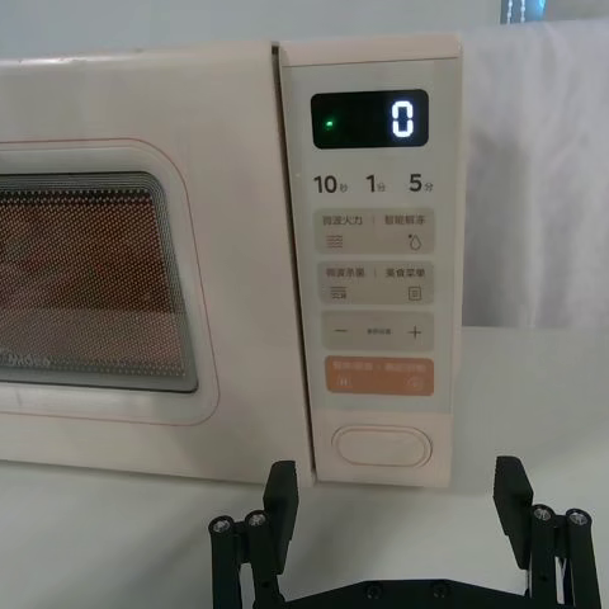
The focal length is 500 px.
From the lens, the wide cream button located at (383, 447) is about 0.290m away.
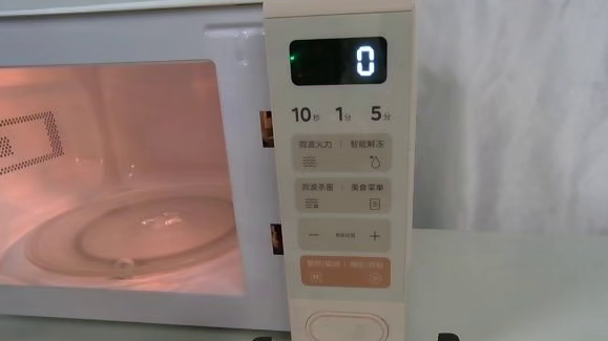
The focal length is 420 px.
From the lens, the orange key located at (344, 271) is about 0.272m away.
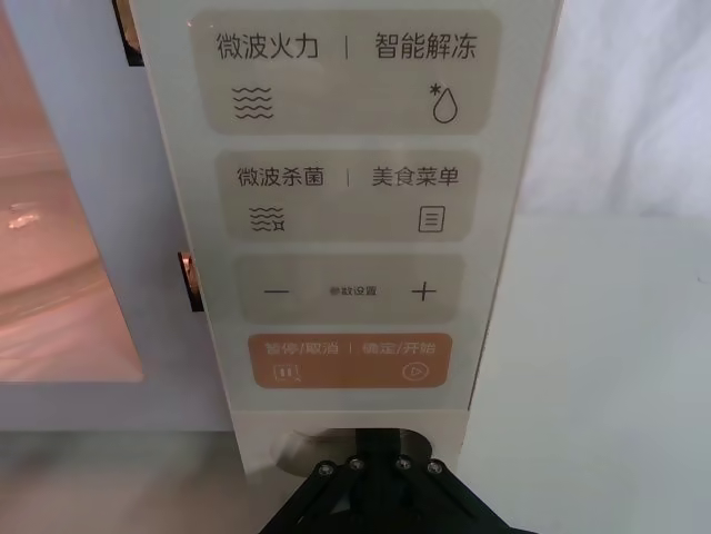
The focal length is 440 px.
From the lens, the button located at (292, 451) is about 0.157m away.
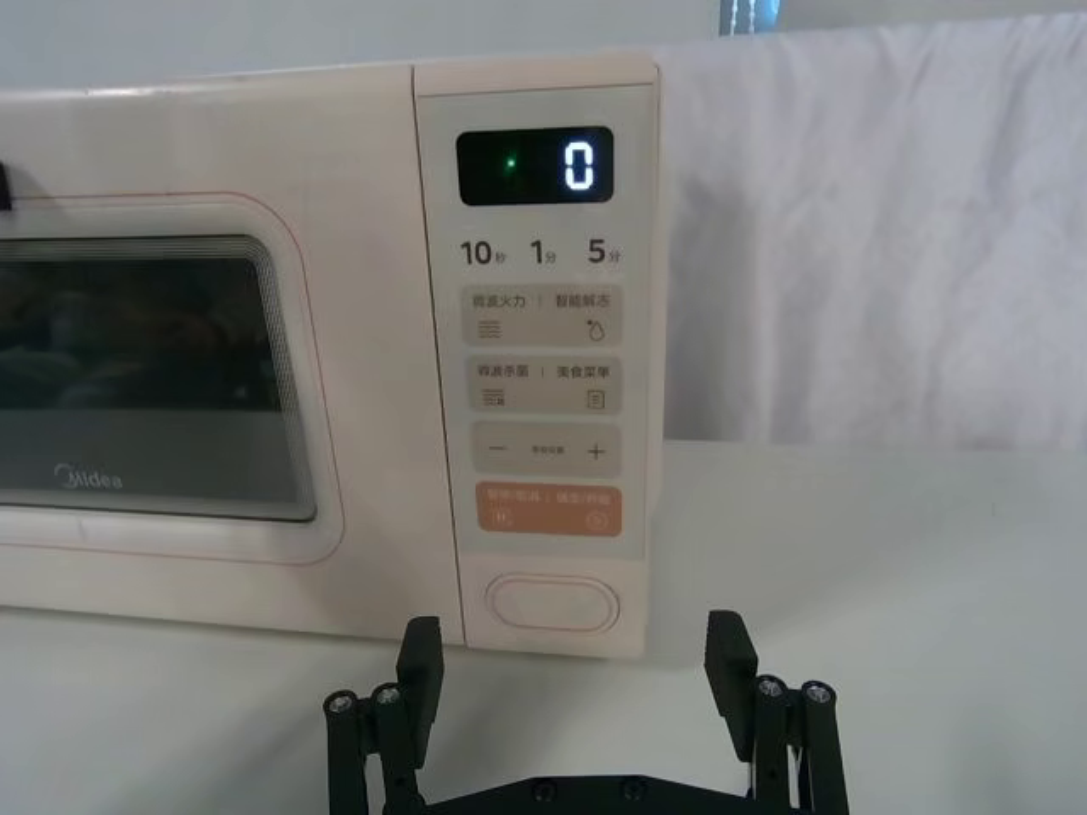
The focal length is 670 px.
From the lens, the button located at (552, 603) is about 0.289m away.
